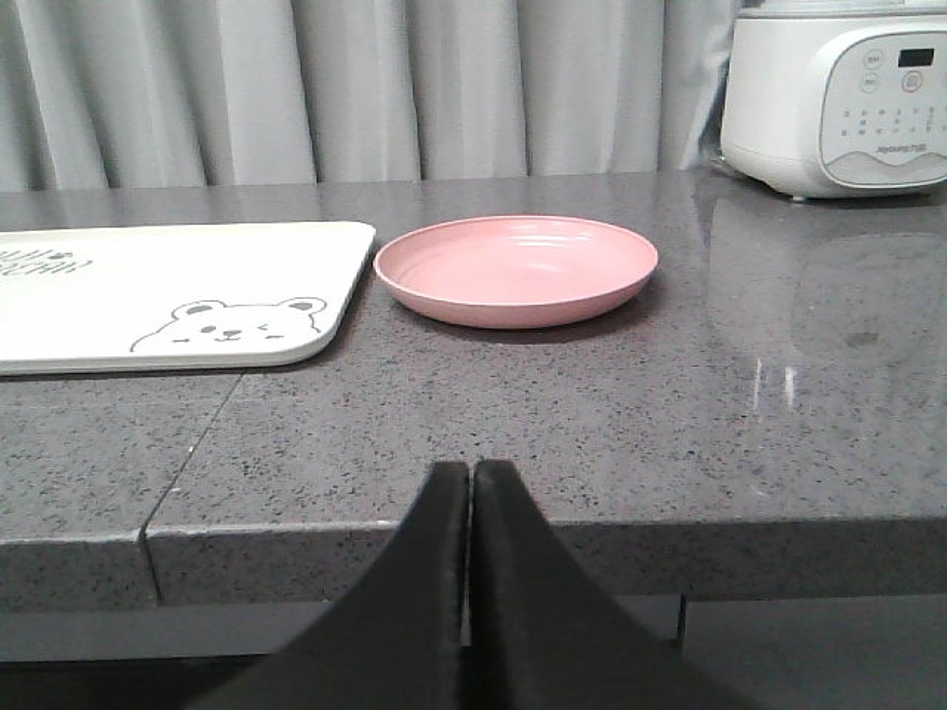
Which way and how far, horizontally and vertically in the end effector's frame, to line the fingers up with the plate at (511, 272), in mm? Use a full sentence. To line the gripper up with the plate at (511, 272) in its own frame, it should move 34 mm right and 84 mm down.
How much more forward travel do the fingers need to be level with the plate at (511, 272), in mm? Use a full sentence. The along-axis distance from the fingertips to the plate at (511, 272) works out to 426 mm.
